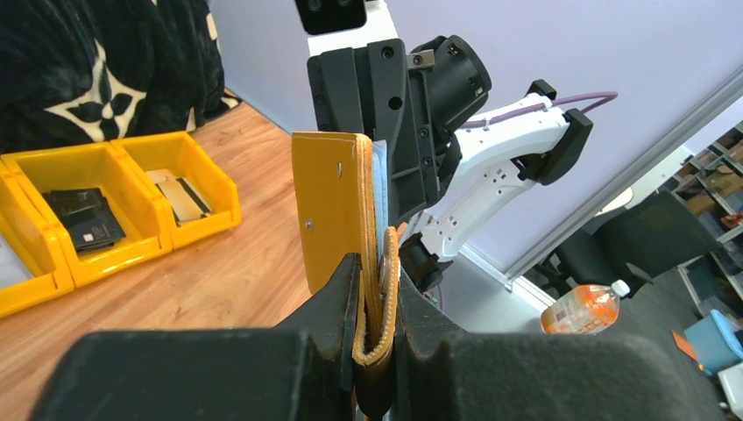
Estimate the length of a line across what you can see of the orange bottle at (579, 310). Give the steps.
Actual size: about 16.7 cm
Opposite edges: (541, 316), (619, 305)
Size in pixels = sqrt((619 - 541)^2 + (316 - 305)^2) = 79 px
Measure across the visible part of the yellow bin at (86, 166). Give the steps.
Actual size: about 18.4 cm
Opposite edges: (62, 147), (131, 265)
Size in pixels = sqrt((131 - 62)^2 + (265 - 147)^2) = 137 px
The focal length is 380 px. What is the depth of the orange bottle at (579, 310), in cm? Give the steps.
Distance from the camera = focal length * actual size / size in pixels = 380 * 16.7 / 79 = 80.3 cm
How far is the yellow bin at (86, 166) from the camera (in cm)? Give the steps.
Distance from the camera = focal length * actual size / size in pixels = 380 * 18.4 / 137 = 51.0 cm
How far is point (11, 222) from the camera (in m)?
0.46
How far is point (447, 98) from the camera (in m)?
0.30
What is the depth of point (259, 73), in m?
0.97
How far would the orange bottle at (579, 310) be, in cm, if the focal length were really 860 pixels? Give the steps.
Distance from the camera = focal length * actual size / size in pixels = 860 * 16.7 / 79 = 181.8 cm
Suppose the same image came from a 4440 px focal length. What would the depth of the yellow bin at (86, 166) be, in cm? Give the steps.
Distance from the camera = focal length * actual size / size in pixels = 4440 * 18.4 / 137 = 596.3 cm
